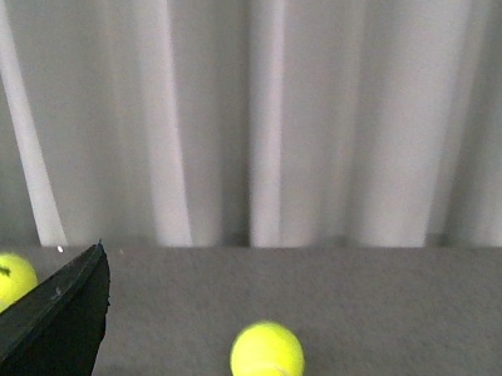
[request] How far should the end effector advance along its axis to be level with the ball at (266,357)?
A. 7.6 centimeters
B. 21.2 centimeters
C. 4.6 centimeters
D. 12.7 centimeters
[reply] B. 21.2 centimeters
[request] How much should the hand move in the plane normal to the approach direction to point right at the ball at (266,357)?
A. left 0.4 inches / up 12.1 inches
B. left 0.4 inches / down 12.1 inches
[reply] B. left 0.4 inches / down 12.1 inches
